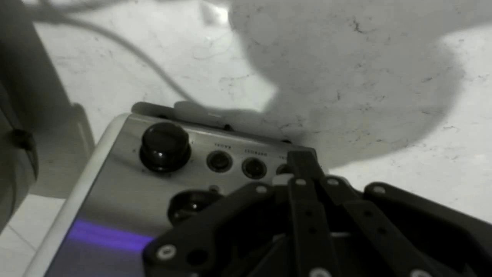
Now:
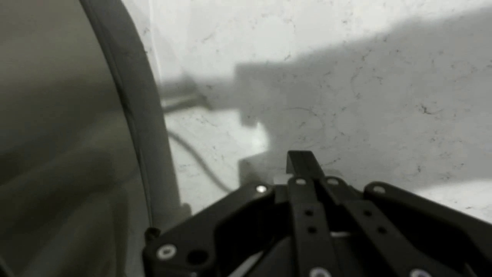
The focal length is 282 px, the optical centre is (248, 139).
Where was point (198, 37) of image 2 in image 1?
out of view
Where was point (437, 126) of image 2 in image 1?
[366, 49]
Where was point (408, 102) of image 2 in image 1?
[339, 13]
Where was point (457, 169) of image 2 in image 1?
[378, 101]
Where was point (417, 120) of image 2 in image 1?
[345, 39]
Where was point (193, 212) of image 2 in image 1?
[87, 114]
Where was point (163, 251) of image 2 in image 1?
on the gripper
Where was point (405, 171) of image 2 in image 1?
[324, 97]
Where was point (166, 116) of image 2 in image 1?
out of view
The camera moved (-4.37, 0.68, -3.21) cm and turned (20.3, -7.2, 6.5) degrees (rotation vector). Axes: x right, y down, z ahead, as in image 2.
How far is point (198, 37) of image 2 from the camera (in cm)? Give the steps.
Match in image 1: out of view, so can't triangulate
Depth by eye: about 17.8 cm
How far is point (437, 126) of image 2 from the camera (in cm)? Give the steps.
Match in image 1: (366, 49)
Lens distortion: small
Without the rotation = (366, 49) rotated by (-20.3, 7.2, -6.5) degrees = (397, 135)
Shift in x = 397 - 437 = -40 px
Pixels from centre = 397 - 248 = 149 px
Depth = (focal length * move right - pixels from centre * move ahead) / shift = (282 * (-4.37) - 149 * (-3.21)) / (-40) = (-1232.34 - (-478.29)) / (-40) = -754.05 / (-40) = 18.9 cm
